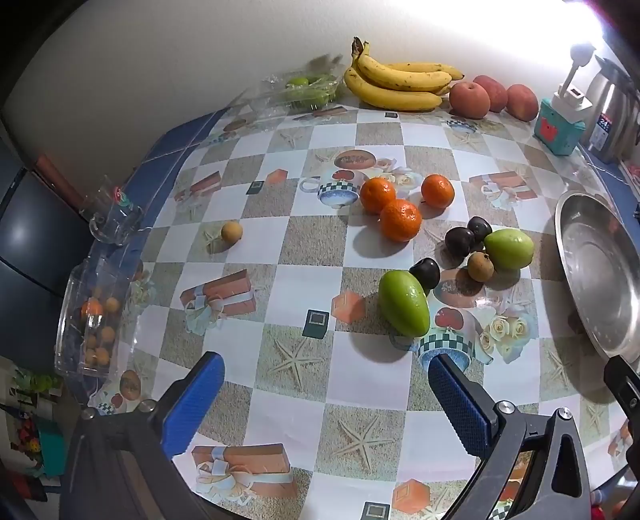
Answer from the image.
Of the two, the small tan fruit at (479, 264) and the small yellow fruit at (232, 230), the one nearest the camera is the small tan fruit.
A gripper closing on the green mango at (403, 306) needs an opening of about 4 cm.
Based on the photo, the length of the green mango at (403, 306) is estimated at 5 cm.
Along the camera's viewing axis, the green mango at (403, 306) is 17 cm out.
